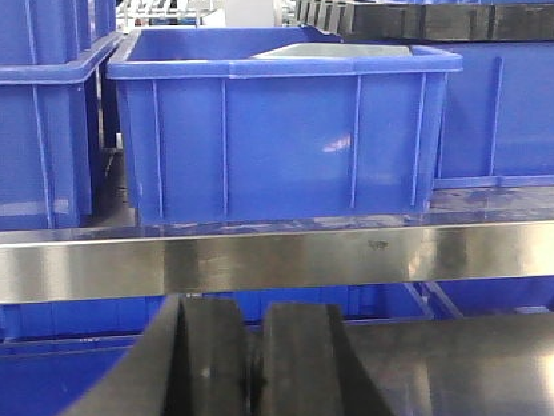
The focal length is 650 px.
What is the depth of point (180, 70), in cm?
61.2
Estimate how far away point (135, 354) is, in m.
0.094
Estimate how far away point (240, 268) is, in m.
0.637
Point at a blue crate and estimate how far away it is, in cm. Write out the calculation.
Location: (237, 136)
Edge pixels: (122, 126), (438, 117)
Span in the image = sqrt((438 - 122)**2 + (126 - 117)**2) = 316 px
Physical span ~ 31.1 cm
Depth = focal length * physical span / span in the image = 650 * 31.1 / 316 = 64.0 cm
